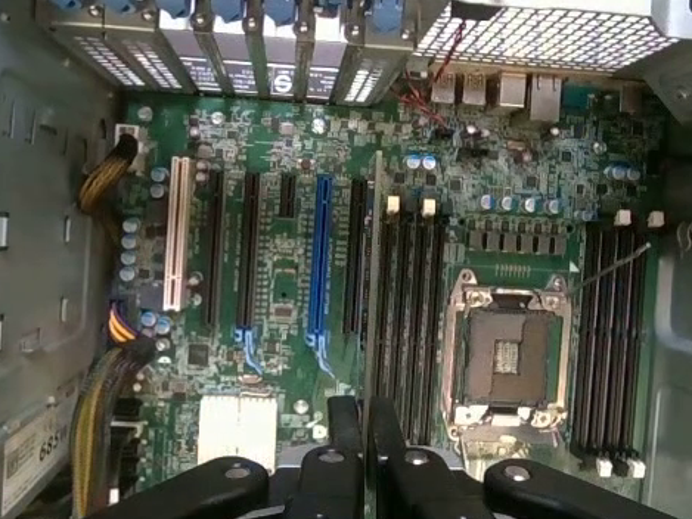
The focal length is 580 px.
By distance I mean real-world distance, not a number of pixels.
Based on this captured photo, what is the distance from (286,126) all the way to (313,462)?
253 millimetres

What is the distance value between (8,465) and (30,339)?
0.050 meters

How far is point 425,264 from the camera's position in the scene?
34.3 centimetres

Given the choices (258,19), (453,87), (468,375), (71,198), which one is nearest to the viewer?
(258,19)

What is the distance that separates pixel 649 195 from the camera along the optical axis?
35.9 cm

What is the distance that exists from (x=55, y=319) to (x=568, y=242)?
28.6cm

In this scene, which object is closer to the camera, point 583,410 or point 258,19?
point 258,19

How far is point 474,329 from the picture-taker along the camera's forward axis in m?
0.350

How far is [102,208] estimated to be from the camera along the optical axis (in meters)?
0.309

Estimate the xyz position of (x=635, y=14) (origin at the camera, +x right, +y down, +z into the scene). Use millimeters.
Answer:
(97, -83, 196)

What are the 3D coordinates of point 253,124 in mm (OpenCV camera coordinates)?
(-54, -78, 333)

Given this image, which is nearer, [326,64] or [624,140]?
[326,64]

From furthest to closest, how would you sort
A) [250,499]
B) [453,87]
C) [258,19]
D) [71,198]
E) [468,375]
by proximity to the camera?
[468,375] → [453,87] → [71,198] → [258,19] → [250,499]

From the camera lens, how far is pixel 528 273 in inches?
13.91

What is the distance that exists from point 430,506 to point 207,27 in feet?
0.641

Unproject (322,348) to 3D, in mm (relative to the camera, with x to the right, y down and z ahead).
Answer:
(-14, 50, 328)

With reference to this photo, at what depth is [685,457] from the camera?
33.4 centimetres

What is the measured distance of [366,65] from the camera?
0.251 meters

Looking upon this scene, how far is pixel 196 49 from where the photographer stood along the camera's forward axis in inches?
9.62

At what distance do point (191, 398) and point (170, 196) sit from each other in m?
0.118

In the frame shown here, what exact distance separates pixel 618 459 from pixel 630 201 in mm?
153

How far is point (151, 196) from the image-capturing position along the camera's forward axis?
327 millimetres

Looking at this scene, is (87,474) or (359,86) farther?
(359,86)
